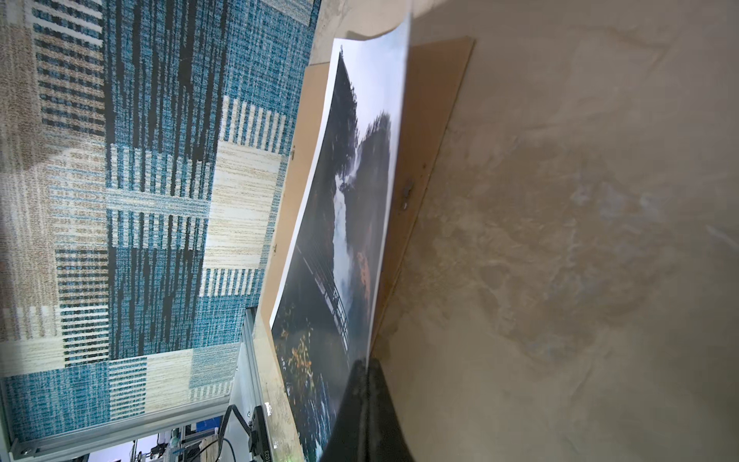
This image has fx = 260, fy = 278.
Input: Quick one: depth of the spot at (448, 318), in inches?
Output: 6.0 in
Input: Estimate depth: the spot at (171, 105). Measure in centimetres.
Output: 40.1 cm
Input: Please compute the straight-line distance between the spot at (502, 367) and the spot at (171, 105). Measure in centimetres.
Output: 52.0 cm
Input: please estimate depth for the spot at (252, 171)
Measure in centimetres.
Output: 50.1 cm
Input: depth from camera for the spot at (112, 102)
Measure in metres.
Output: 0.369 m
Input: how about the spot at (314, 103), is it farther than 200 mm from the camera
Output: Yes
